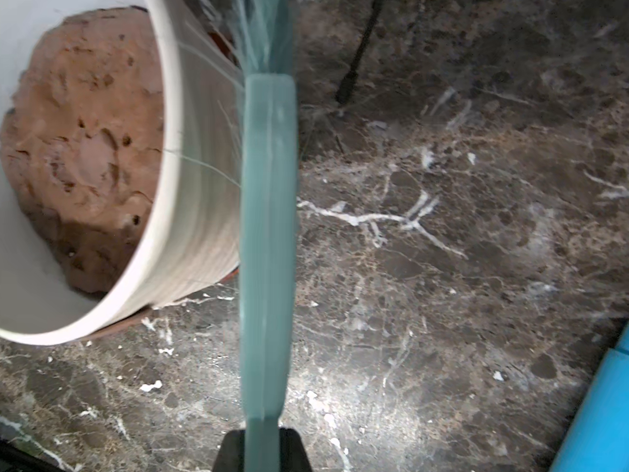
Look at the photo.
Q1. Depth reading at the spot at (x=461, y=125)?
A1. 0.276m

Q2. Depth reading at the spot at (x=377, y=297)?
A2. 0.285m

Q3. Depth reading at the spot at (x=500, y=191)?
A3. 0.272m

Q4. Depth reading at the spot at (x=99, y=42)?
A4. 0.200m

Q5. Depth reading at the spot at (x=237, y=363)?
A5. 0.304m

